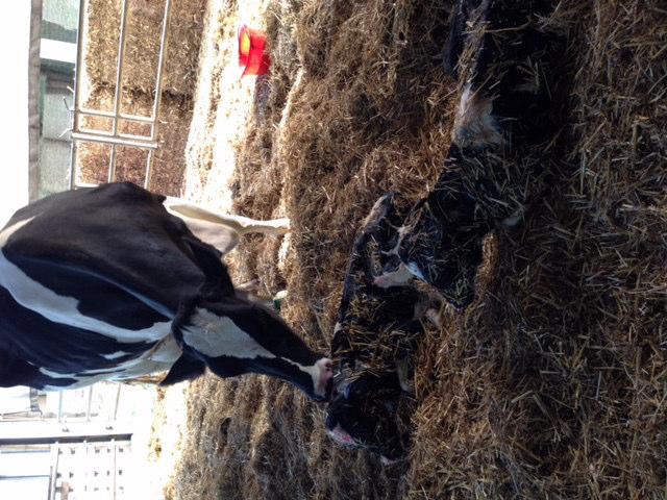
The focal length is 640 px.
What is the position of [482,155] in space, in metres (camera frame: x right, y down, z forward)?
(0.38, -0.24, 1.64)

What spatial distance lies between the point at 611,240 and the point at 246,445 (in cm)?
252

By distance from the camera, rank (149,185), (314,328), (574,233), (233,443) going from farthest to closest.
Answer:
(149,185) → (233,443) → (314,328) → (574,233)

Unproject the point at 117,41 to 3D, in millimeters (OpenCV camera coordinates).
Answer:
(-1952, -1886, 5773)

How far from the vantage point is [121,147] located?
240 inches

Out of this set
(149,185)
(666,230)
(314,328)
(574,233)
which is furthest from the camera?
(149,185)

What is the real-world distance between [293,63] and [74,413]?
5.38 metres

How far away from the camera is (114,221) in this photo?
6.33 feet

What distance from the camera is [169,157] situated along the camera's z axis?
20.1 ft

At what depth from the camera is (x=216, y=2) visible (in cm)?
539

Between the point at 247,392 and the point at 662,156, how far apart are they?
2.68 meters

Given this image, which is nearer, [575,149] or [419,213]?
[575,149]

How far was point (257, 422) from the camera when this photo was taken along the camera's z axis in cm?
336

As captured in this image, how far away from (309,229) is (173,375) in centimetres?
106

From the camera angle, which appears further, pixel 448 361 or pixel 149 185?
pixel 149 185

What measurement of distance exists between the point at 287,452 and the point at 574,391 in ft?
6.04

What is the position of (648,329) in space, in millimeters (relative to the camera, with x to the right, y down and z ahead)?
(663, 168, 1346)

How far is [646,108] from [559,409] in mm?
731

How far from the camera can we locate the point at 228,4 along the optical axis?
16.4 ft

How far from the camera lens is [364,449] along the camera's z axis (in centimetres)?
231

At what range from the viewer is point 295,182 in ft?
9.98

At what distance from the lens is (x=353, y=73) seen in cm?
270
